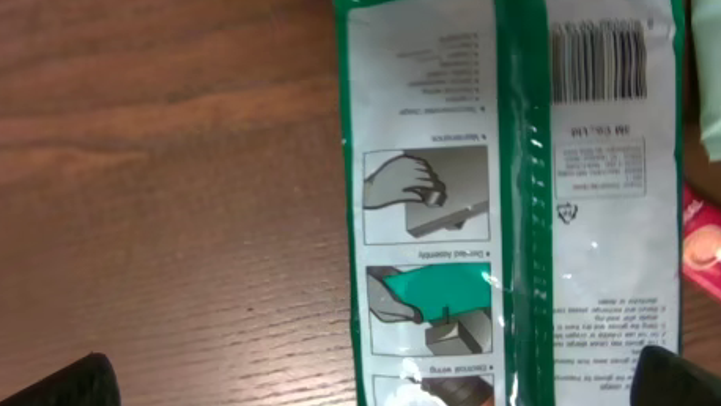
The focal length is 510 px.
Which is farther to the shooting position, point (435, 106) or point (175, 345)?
point (175, 345)

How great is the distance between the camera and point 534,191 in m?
0.203

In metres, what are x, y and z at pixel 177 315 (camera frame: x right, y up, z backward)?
(-0.085, -0.052, -0.237)

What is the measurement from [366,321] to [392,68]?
0.105 meters

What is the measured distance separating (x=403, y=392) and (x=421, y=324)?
30 mm

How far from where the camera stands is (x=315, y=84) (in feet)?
0.742

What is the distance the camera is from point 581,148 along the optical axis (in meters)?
0.200

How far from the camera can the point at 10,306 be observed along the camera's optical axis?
0.244 m

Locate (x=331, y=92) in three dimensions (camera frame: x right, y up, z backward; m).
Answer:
(-0.013, 0.049, -0.226)

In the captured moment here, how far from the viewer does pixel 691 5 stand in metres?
0.203

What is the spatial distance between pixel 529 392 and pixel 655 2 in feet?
0.535

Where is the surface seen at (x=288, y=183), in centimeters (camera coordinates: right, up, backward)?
(-3.2, 0.9, -22.9)

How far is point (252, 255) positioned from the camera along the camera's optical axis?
0.763ft

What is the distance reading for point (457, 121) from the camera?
20.5cm

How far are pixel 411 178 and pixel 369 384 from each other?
0.294 feet

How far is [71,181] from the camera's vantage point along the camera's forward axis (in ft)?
0.780

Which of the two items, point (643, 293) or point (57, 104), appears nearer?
point (643, 293)

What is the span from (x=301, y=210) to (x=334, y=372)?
76mm

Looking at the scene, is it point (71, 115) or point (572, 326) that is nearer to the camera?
point (572, 326)

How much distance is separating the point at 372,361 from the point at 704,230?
146mm

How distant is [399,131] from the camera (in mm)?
208
